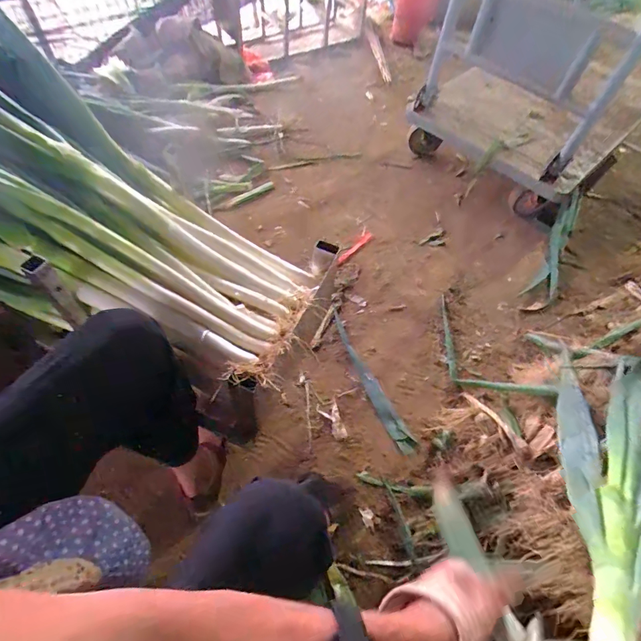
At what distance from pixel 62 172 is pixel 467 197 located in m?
1.053

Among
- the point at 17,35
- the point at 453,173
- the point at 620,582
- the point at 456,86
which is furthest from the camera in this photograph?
the point at 453,173

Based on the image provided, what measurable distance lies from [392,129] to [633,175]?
822mm

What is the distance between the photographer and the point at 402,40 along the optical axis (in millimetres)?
1810

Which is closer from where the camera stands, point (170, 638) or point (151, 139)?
point (170, 638)

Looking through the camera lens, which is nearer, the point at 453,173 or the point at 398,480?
the point at 398,480

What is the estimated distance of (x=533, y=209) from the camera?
1168 millimetres

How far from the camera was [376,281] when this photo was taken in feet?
3.479

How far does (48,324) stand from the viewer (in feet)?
2.294

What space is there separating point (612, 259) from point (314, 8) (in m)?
1.569

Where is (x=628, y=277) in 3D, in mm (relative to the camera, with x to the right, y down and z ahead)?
(810, -114, 1045)

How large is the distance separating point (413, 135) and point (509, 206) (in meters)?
0.373

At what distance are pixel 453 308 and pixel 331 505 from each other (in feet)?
1.855

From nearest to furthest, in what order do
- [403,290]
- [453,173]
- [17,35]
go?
1. [17,35]
2. [403,290]
3. [453,173]

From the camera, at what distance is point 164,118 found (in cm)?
129.6

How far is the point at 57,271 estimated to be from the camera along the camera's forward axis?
556mm

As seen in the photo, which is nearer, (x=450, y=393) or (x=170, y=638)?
(x=170, y=638)

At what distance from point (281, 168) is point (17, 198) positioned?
2.761 feet

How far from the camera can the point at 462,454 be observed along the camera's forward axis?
780 mm

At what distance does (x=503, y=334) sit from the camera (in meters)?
0.985

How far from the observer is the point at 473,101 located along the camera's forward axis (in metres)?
1.186

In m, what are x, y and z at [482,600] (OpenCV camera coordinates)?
(0.141, 0.243, 0.343)

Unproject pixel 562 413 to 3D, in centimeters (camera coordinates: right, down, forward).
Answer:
(37.1, 14.2, 60.9)
